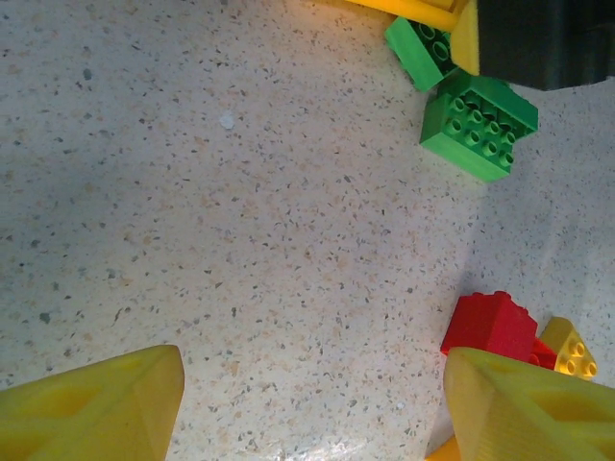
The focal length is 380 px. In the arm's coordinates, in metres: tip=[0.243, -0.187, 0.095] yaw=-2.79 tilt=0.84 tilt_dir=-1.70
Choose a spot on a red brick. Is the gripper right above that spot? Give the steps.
Red brick: pixel (490, 324)
Where the gripper would land: (225, 348)
Gap right in the picture ≈ 0.136 m
Gap up in the picture ≈ 0.012 m
Picture right, in the arm's axes = (cos(yaw), sin(yaw)) = (cos(-2.79), sin(-2.79)) = (-0.939, -0.344)
Picture up, in the arm's axes = (-sin(yaw), cos(yaw)) = (0.344, -0.939)
Move = gap right × picture right + gap up × picture up = 0.136 × (-0.939, -0.344) + 0.012 × (0.344, -0.939) = (-0.124, -0.058) m
Goal = tip + move = (0.243, -0.187) + (-0.124, -0.058) = (0.119, -0.245) m
Length of the move = √((-0.124)² + (-0.058)²) = 0.137 m
Lined up (within 0.02 m)? 0.137 ≥ 0.02, so no
